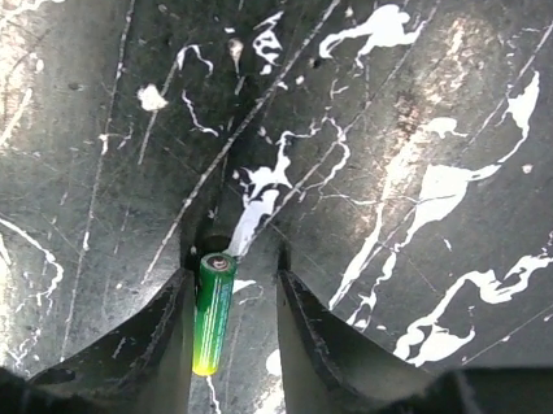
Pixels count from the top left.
To be in line with the green battery at pixel (x=217, y=269), the fingertips should slide 6mm to the left.
